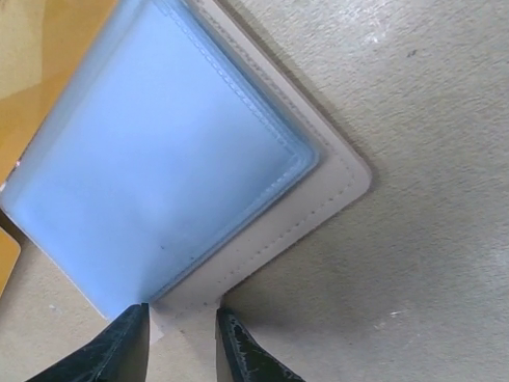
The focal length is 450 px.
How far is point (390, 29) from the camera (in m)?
0.095
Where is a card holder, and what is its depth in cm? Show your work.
Location: (167, 153)
Endpoints: (72, 82), (223, 244)
Apparent span = sqrt((223 - 72)^2 + (244 - 82)^2) = 221 px
True span: about 6.3 cm
Distance = focal length * true span / apparent span = 450 * 6.3 / 221 = 12.8 cm
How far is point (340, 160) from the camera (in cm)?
11.1
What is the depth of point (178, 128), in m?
0.120
